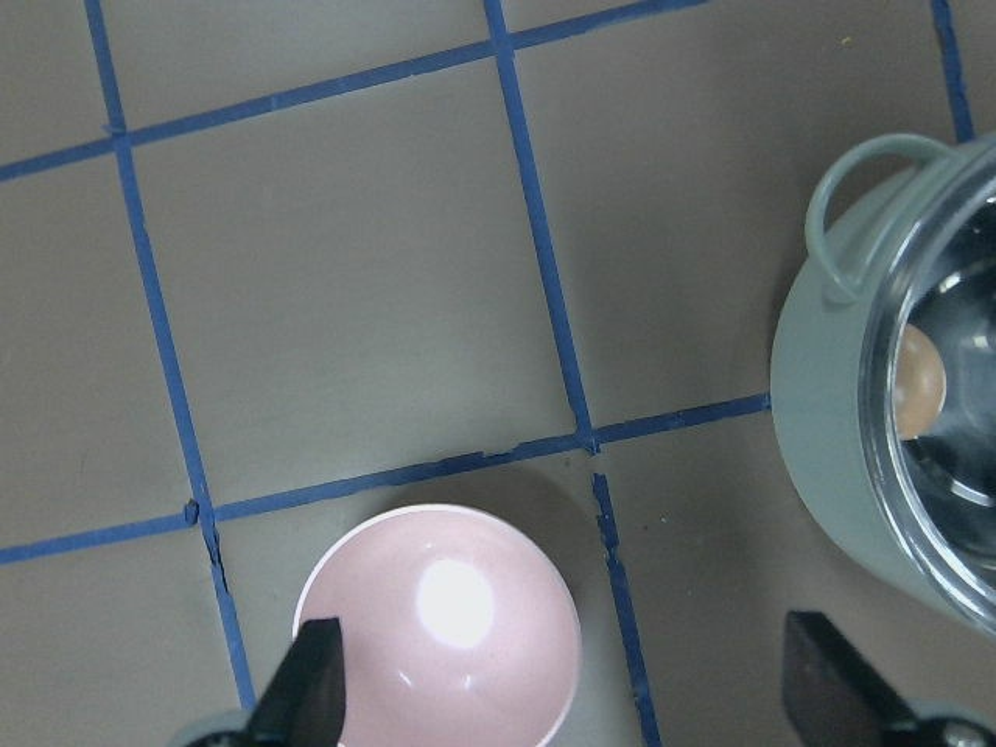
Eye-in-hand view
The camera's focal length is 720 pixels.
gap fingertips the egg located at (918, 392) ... 30.3 cm.
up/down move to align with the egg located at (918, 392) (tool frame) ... 2.5 cm up.
